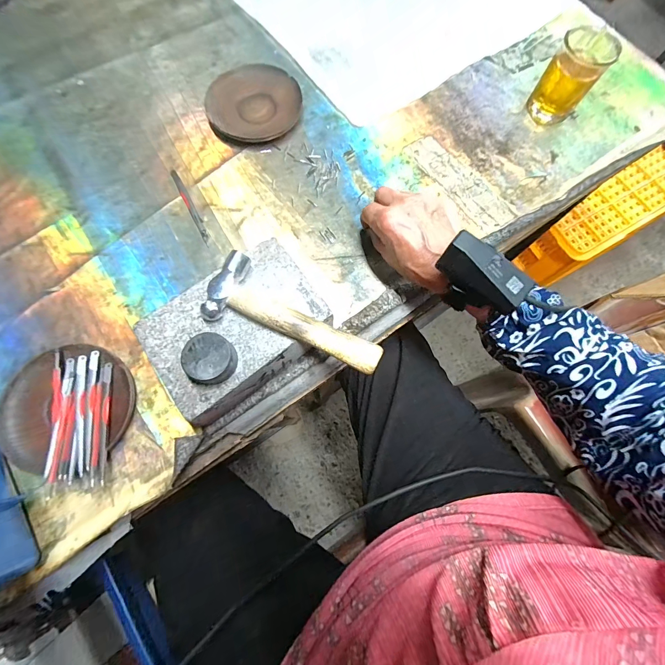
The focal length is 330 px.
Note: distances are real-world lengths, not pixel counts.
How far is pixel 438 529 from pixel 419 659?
111 mm

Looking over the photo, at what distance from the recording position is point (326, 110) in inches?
16.56

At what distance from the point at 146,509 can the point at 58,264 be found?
27.5 centimetres

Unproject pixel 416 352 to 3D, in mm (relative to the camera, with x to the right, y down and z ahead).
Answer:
(105, 25, 411)

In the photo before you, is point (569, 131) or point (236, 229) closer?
point (236, 229)

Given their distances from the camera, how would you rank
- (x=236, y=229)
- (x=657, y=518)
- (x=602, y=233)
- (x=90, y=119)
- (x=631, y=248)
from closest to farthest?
(x=657, y=518) < (x=236, y=229) < (x=90, y=119) < (x=602, y=233) < (x=631, y=248)

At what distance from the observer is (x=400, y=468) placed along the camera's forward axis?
1.206 feet

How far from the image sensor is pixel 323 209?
38.1 cm

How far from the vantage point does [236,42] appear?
0.449 m

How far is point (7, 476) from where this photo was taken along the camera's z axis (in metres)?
0.289

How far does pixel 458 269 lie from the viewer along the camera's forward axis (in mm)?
253

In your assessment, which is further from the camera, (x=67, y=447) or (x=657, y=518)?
(x=67, y=447)

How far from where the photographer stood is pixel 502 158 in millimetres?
407

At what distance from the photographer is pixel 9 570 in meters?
0.242

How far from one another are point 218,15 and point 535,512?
0.728 m

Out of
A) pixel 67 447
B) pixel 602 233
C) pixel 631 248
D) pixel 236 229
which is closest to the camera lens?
pixel 67 447

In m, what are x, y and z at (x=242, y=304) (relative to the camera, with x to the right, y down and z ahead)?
(-0.073, -0.023, 0.265)

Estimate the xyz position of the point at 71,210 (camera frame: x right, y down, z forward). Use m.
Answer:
(-0.293, -0.137, 0.367)

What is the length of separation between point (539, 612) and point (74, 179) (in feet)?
1.835

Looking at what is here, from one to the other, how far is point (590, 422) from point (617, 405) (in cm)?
2.7

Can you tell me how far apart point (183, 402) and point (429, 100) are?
0.465m

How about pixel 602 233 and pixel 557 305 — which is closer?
pixel 557 305

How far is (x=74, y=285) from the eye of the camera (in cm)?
34.5
